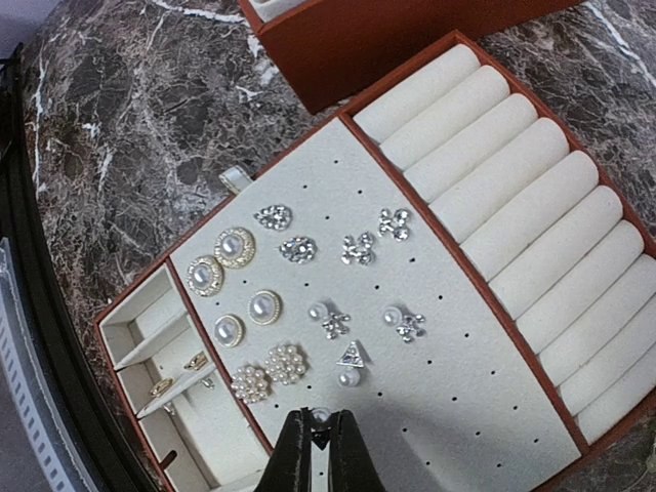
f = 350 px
- the spot at pixel x=447, y=125-the spot at pixel x=92, y=341 closer to camera: the spot at pixel x=447, y=125
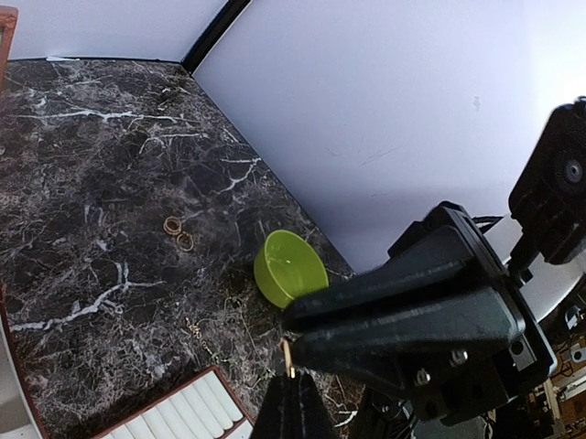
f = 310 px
- the spot at pixel x=145, y=174-the spot at pixel x=225, y=46 closer to camera: the spot at pixel x=145, y=174
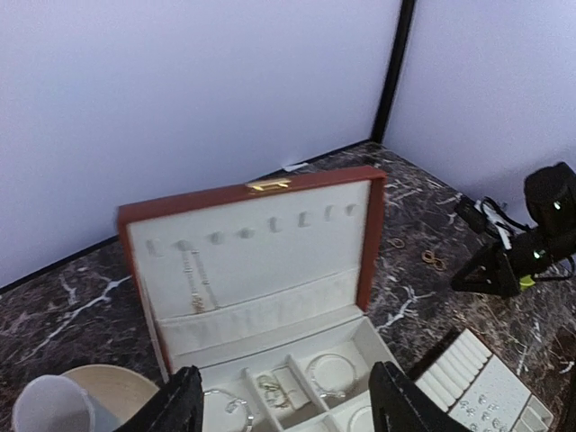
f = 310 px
- the spot at pixel x=182, y=281-the spot at pixel x=67, y=368 closer to camera: the spot at pixel x=182, y=281
